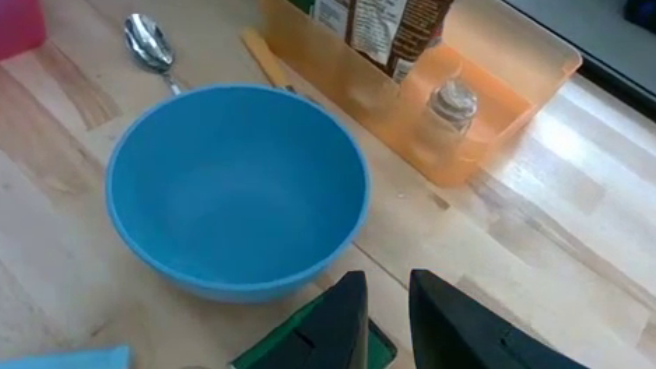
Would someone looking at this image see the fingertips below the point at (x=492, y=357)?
no
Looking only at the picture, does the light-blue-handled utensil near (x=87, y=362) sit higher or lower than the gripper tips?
lower
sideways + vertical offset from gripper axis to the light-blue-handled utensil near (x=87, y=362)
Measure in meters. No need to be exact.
left 0.16m, then down 0.11m
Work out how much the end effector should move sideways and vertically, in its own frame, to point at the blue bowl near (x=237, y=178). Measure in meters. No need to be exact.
left 0.10m, then down 0.03m
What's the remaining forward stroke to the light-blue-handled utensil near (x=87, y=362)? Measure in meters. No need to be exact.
about 0.11m
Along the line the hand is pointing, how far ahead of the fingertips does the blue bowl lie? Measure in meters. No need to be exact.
about 0.22m
